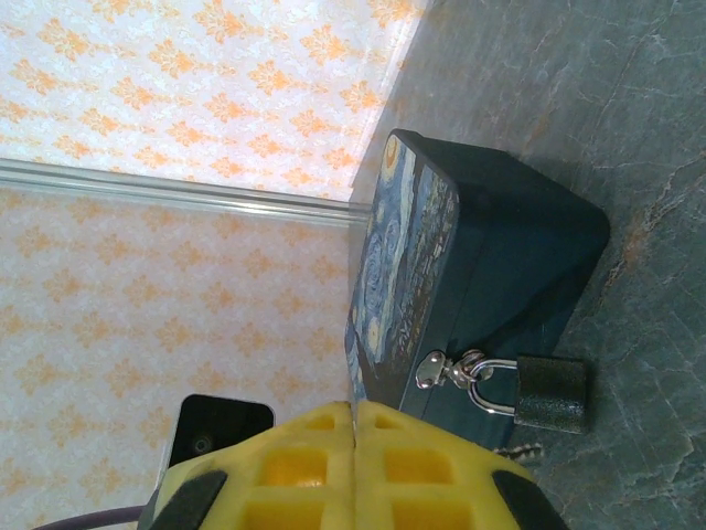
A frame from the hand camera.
From where the picture was taken, the spot at (15,396) is about 25 inches away.
From the spot at (54,95) to the spot at (136,42) it is 7 inches.
The distance of the spot at (138,479) from the spot at (373,175) is about 22 inches.
In this photo, of the spot at (190,260) and the spot at (586,169), the one closer to the camera is the spot at (586,169).
Relative to the camera, the spot at (136,42) sits at a depth of 21 inches.
In camera coordinates, the spot at (54,95) has a depth of 24 inches.
Looking through the camera, the spot at (138,479) is about 24 inches away.
